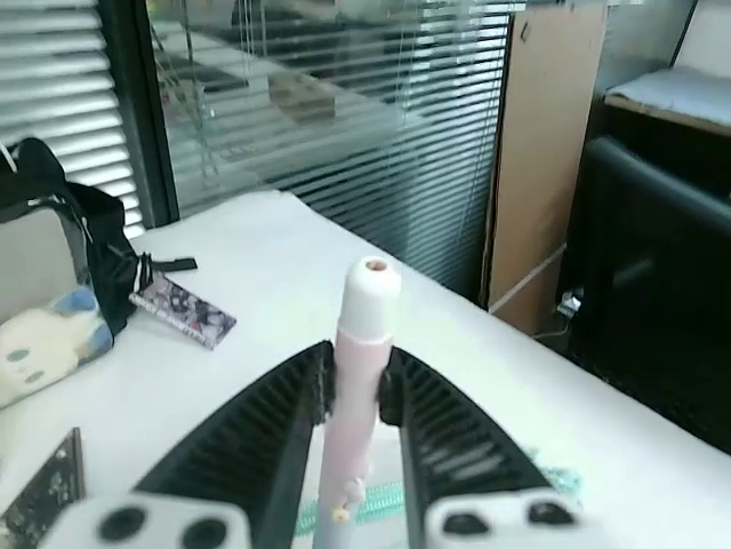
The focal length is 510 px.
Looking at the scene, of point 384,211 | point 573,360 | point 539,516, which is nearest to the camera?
point 539,516

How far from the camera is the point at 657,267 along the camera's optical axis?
21.02 inches

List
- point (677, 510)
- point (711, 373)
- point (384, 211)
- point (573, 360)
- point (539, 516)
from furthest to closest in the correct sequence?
point (384, 211) → point (573, 360) → point (711, 373) → point (677, 510) → point (539, 516)

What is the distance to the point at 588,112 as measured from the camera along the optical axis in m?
1.242

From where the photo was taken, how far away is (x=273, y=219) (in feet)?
2.375

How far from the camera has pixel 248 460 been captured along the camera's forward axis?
0.293ft

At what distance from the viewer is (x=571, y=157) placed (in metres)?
1.255

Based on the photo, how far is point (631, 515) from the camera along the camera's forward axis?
40.1cm

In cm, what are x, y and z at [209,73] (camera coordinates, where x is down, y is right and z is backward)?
(-26.2, -21.7, -67.5)

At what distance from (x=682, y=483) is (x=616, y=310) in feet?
0.846

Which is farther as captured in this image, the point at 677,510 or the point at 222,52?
the point at 222,52

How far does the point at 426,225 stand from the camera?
1.128 metres

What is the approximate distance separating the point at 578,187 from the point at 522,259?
26.6cm

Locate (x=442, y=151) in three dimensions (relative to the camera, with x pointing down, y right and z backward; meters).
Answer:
(-0.253, 0.137, -1.057)

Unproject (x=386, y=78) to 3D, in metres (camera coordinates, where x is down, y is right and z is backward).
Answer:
(-0.334, 0.018, -0.878)

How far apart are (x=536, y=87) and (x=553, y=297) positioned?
665mm

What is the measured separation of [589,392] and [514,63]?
0.677 m

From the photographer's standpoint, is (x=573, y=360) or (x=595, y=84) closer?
(x=573, y=360)

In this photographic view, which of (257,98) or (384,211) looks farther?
(384,211)

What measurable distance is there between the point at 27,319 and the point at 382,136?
65.8 cm

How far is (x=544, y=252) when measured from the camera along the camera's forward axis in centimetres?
133.2

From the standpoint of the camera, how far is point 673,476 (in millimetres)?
429

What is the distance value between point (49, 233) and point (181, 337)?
0.165 m
